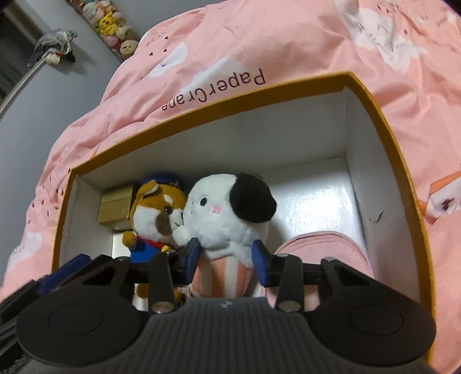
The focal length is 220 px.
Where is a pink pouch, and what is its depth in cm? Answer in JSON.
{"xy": [311, 247], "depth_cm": 14.4}
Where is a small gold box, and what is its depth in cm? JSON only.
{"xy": [117, 200], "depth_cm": 23.2}
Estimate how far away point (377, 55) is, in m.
0.216
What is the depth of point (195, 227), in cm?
16.6
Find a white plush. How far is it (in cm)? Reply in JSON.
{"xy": [210, 218], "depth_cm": 15.9}
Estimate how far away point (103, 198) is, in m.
0.246
